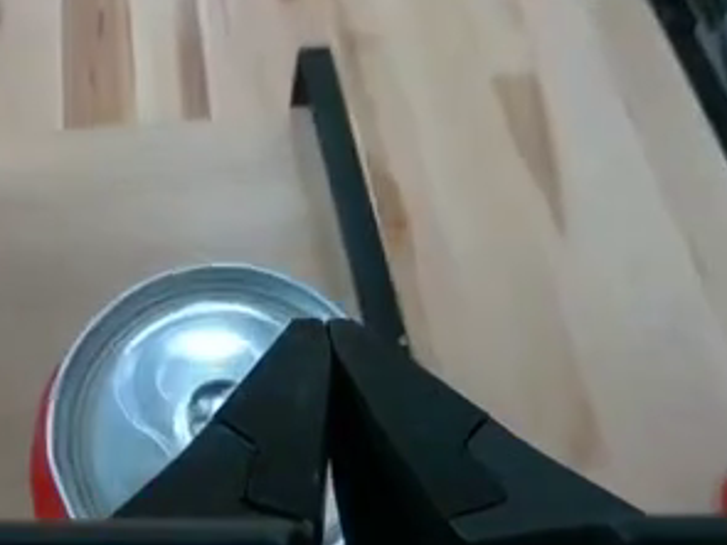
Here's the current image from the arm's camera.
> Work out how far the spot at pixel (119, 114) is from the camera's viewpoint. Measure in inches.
18.1 inches
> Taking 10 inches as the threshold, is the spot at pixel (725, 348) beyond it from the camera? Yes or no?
Yes
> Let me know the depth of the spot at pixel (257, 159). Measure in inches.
11.5 inches
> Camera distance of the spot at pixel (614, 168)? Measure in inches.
20.0 inches
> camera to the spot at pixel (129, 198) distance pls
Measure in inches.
10.9 inches
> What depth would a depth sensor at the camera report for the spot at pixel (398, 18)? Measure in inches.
21.0 inches
